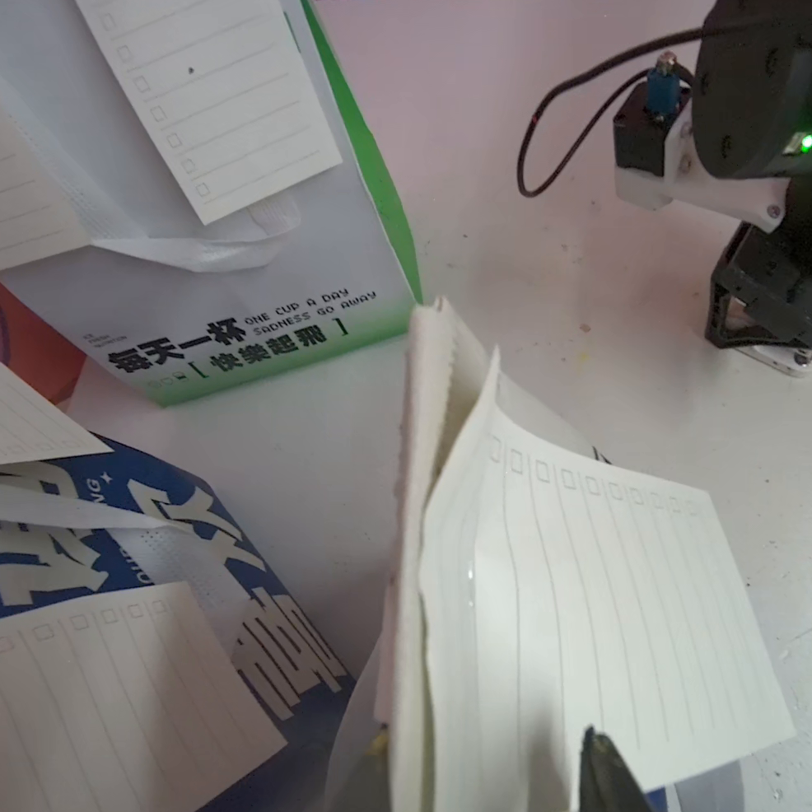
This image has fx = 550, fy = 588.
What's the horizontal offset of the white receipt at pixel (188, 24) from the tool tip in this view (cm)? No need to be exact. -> left 12
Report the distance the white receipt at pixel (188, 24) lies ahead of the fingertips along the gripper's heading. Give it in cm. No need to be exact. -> 20
